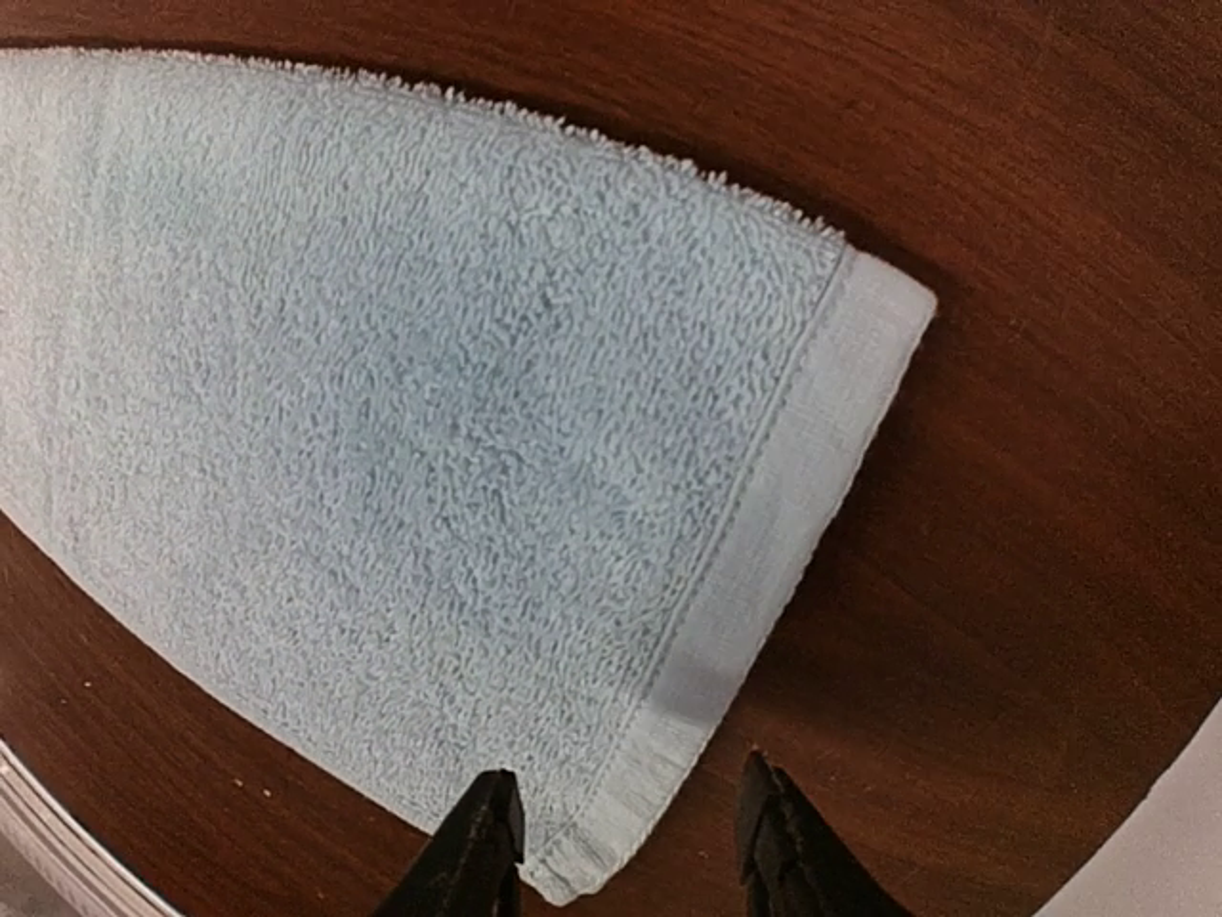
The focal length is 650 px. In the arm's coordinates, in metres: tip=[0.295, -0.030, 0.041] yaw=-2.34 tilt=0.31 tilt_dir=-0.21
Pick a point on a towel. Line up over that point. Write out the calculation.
Towel: pixel (443, 415)
Spot straight below the gripper: (655, 705)
Gap right in the picture ≈ -0.040 m
Gap up in the picture ≈ 0.057 m
Picture right, in the arm's axes = (cos(yaw), sin(yaw)) = (cos(-2.34), sin(-2.34)) = (-0.696, -0.718)
Picture up, in the arm's axes = (-sin(yaw), cos(yaw)) = (0.718, -0.696)
Move = gap right × picture right + gap up × picture up = -0.040 × (-0.696, -0.718) + 0.057 × (0.718, -0.696) = (0.069, -0.011) m
Target = tip + move = (0.295, -0.030) + (0.069, -0.011) = (0.364, -0.041) m
Distance to move = √(0.069² + (-0.011)²) = 0.070 m
Already lined up (within 0.02 m)? 0.070 ≥ 0.02, so no
